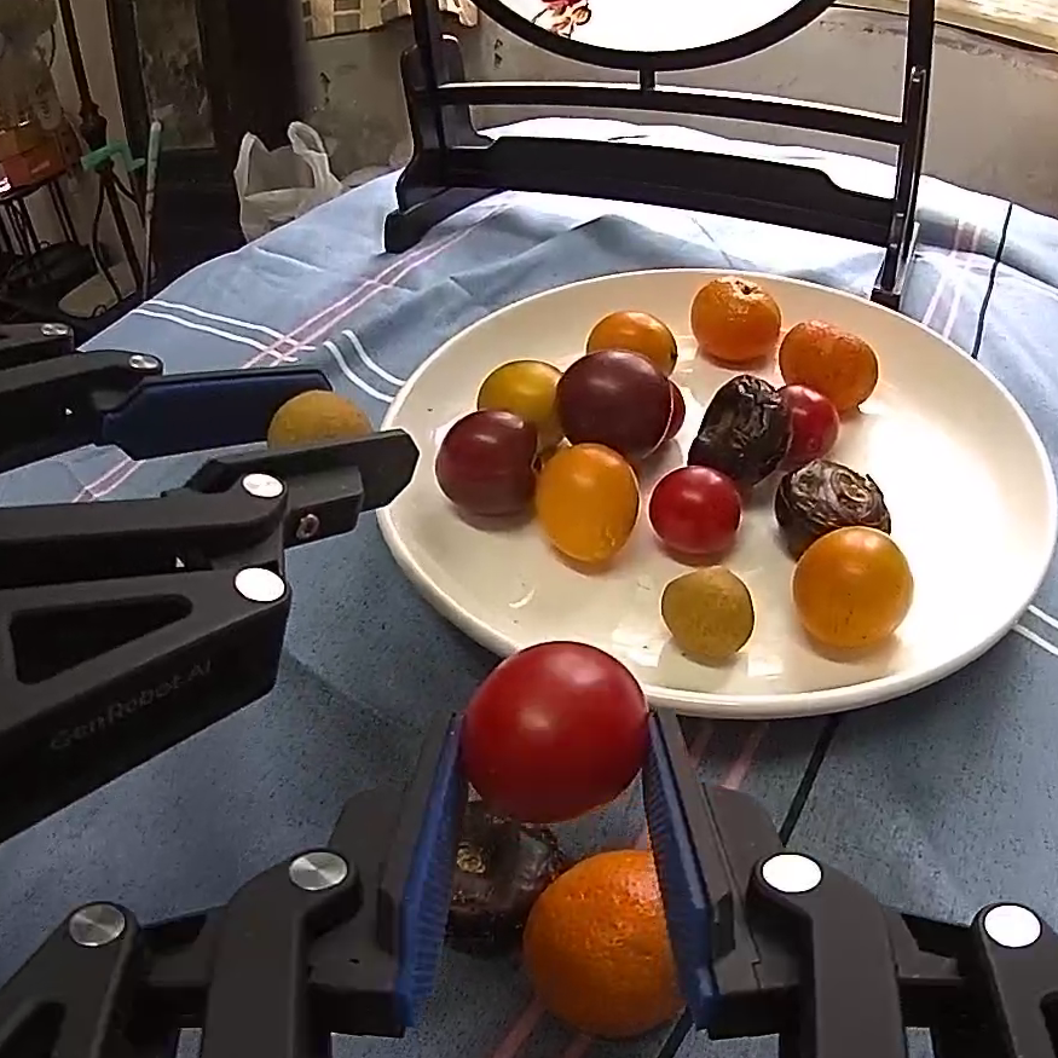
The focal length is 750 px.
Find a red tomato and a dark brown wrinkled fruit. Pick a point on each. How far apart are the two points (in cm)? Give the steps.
Red tomato: pixel (553, 727), depth ~ 10.6 cm
Dark brown wrinkled fruit: pixel (822, 498), depth ~ 23.6 cm
Offset in the image plane ~ 9.8 cm
Depth offset = 23.6 - 10.6 = 13.0 cm
Straight-line distance = sqrt(offset in the image plane**2 + depth offset**2) = sqrt(9.8**2 + 13.0**2) = 16.3 cm
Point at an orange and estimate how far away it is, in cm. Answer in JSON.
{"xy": [600, 967], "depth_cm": 13.6}
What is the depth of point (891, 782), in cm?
18.8
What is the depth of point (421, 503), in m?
0.266
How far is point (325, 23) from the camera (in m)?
0.955
